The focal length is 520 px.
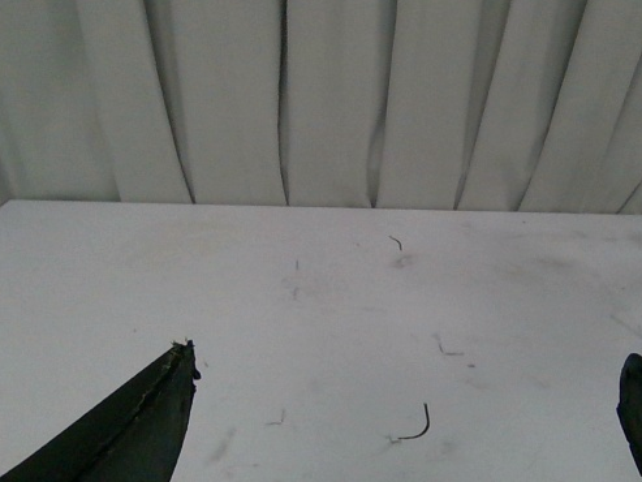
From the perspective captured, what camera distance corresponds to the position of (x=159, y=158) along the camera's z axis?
65.3 cm

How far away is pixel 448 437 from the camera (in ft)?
1.26

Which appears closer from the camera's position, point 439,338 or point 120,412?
point 120,412

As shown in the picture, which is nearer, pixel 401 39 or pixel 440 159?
pixel 401 39

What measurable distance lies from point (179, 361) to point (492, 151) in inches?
23.60

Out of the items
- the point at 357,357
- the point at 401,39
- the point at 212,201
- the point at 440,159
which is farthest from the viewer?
the point at 212,201

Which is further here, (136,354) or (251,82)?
(251,82)

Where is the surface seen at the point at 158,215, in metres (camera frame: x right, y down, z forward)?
(-0.208, -0.033, 0.679)

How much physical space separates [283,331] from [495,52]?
375 millimetres

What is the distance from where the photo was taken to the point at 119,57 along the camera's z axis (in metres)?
0.57

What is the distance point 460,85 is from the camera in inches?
22.51

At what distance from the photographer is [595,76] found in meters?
0.55

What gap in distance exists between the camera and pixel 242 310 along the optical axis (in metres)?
0.52

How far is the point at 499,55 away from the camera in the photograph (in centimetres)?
54.7

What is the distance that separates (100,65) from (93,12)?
0.181 ft

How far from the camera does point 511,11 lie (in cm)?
51.8

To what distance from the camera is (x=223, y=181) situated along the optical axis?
2.217 ft

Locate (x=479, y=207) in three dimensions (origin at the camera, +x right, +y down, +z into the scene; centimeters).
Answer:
(21.4, -4.5, 68.8)

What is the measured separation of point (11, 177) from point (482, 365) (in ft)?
2.04

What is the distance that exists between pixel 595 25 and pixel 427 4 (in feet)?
0.59

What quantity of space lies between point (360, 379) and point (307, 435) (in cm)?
7.0

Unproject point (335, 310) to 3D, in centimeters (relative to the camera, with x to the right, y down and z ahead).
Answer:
(1.5, 6.9, 51.6)

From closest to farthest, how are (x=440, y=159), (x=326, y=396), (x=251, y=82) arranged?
(x=326, y=396) → (x=251, y=82) → (x=440, y=159)
